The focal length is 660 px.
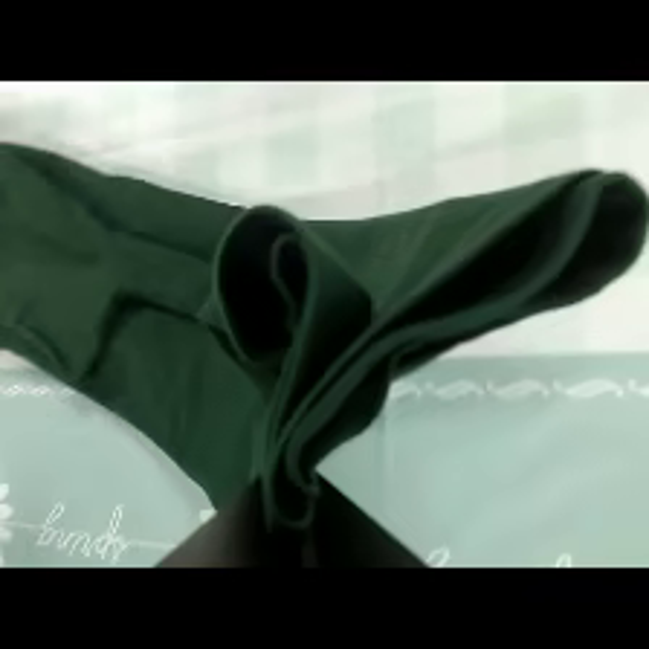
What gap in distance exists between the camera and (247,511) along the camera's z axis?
15.9 centimetres

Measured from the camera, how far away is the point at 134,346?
0.45m

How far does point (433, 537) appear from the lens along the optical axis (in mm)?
379

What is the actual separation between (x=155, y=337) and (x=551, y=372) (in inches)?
9.78

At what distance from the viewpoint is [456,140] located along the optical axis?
378 millimetres

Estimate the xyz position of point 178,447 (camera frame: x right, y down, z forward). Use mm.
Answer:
(-68, 57, 437)

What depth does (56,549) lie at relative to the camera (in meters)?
0.50

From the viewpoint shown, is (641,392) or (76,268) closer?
(641,392)

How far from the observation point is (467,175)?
0.38 metres

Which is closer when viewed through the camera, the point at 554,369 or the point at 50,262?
the point at 554,369

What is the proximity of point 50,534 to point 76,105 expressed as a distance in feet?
1.11

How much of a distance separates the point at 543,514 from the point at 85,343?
311 mm

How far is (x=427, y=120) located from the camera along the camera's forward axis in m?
0.39

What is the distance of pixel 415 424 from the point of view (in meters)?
0.39

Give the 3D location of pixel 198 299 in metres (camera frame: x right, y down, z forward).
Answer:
(-0.054, -0.039, 0.428)

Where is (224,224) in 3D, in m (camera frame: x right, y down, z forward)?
(-0.037, -0.088, 0.430)

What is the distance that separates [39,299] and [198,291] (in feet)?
0.44

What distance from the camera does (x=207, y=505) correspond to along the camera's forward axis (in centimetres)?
43.3

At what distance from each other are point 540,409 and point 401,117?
188 mm

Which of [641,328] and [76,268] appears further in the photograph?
[76,268]

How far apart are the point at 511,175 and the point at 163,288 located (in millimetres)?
223
